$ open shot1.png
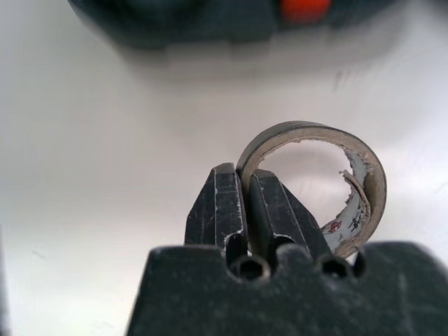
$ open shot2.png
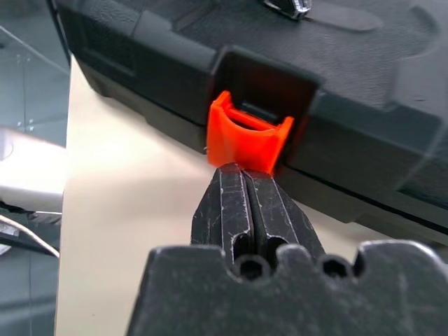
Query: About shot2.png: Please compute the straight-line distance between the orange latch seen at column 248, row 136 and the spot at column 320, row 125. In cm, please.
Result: The orange latch seen at column 248, row 136 and the spot at column 320, row 125 sit about 2.4 cm from each other.
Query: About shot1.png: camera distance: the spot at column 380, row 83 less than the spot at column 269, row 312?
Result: no
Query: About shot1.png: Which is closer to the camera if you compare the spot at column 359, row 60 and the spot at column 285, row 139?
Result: Of the spot at column 359, row 60 and the spot at column 285, row 139, the one in front from the camera's view is the spot at column 285, row 139.
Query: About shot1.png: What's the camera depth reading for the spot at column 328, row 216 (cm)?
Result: The spot at column 328, row 216 appears at a camera distance of 11.2 cm.
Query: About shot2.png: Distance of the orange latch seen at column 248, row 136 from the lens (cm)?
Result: Looking through the camera, the orange latch seen at column 248, row 136 is about 9.5 cm away.
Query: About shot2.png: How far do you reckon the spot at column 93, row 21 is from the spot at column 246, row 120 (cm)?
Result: The segment joining the spot at column 93, row 21 and the spot at column 246, row 120 has a length of 8.2 cm.
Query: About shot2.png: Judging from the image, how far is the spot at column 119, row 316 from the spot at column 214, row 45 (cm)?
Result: The Euclidean distance from the spot at column 119, row 316 to the spot at column 214, row 45 measures 11.1 cm.
